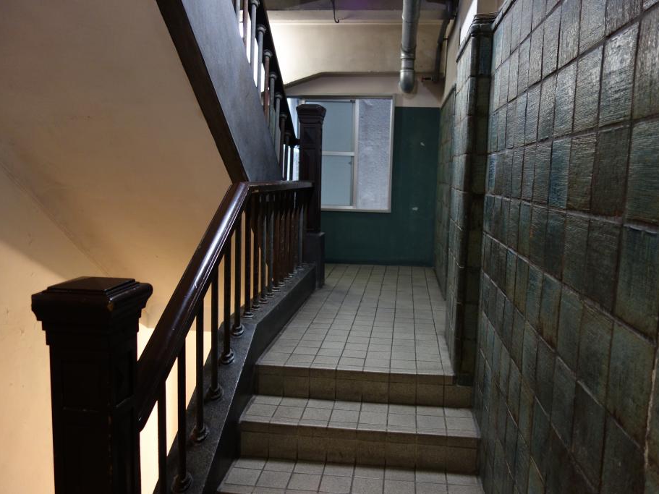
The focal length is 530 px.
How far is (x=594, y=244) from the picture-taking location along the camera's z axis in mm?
1129

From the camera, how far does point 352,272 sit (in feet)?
18.7

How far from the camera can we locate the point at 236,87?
3073mm

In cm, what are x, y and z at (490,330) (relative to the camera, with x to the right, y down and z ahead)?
(68, 35, 224)

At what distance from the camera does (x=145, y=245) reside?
4.33m

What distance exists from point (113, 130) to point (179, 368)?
5.84ft

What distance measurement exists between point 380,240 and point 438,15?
2.50 m

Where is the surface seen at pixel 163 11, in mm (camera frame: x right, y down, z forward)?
(-740, -1050, 2395)

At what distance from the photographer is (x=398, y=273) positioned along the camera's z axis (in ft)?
18.7

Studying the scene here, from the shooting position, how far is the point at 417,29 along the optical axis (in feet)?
18.5

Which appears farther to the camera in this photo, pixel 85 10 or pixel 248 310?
pixel 248 310

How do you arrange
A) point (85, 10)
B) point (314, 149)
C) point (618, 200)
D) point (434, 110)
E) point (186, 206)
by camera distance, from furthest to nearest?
1. point (434, 110)
2. point (314, 149)
3. point (186, 206)
4. point (85, 10)
5. point (618, 200)

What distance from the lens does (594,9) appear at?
3.82 ft

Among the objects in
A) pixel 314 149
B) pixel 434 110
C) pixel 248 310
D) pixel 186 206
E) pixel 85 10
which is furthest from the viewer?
pixel 434 110

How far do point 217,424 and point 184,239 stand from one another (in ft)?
7.08

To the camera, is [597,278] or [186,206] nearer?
[597,278]

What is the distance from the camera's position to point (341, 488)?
2.30 metres

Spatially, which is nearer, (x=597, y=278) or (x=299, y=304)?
(x=597, y=278)

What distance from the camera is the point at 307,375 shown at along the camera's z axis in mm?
2795

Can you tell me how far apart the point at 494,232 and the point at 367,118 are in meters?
4.38

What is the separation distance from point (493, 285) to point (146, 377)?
1371mm

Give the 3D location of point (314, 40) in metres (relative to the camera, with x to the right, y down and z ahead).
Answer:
(-0.17, -2.29, 5.91)

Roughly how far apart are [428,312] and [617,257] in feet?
10.1
